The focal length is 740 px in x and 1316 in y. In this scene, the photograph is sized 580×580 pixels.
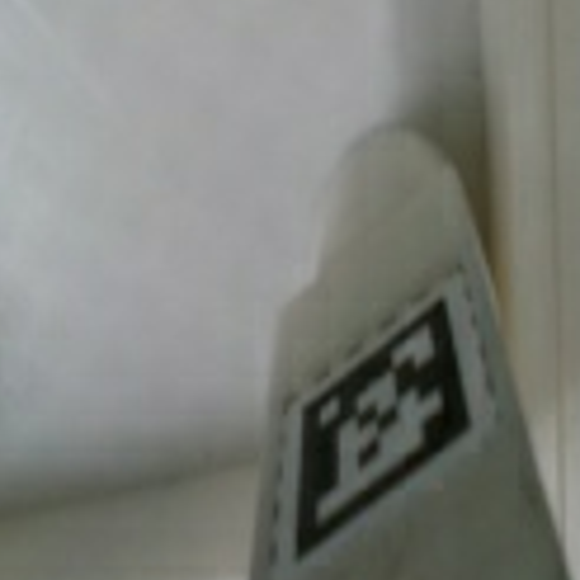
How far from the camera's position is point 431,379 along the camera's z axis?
0.09 m

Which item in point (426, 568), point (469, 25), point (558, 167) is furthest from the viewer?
point (469, 25)

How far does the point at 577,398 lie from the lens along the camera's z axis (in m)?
0.12

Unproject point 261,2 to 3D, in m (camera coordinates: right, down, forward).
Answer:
(-0.005, -0.029, 0.136)

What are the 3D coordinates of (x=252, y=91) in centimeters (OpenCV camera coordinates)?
(-0.7, -2.0, 13.9)

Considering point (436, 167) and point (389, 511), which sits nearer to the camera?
point (389, 511)

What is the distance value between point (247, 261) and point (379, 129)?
0.03 metres

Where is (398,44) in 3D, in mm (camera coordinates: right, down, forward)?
(20, -25, 136)

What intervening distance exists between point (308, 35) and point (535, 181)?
45 millimetres

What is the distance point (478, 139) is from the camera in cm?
13.7

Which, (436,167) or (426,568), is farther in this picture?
(436,167)

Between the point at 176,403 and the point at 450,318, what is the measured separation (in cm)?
7.4

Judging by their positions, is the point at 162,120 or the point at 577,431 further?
the point at 162,120

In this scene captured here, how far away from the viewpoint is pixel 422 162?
0.431 ft

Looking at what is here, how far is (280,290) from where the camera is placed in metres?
0.15

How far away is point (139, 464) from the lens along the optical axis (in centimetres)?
15.3

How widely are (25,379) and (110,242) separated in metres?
0.02

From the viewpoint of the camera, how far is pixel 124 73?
14.0 centimetres

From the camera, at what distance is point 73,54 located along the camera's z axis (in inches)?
5.51

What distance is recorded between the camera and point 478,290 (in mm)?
94

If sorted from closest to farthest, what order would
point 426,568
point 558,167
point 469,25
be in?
point 426,568
point 558,167
point 469,25

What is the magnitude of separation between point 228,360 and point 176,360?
10 millimetres

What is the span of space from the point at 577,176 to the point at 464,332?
0.119 feet
